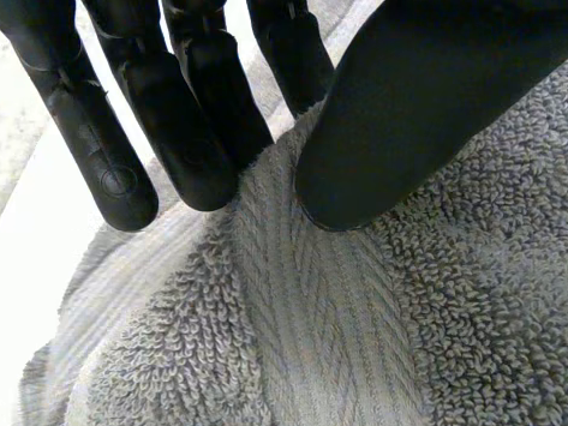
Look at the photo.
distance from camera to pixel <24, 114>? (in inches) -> 22.7 in
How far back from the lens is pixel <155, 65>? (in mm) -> 122 mm
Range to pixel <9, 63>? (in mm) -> 569 mm
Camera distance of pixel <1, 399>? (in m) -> 0.319 m
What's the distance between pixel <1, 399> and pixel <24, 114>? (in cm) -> 38.5 cm
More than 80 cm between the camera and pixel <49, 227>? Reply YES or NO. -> NO
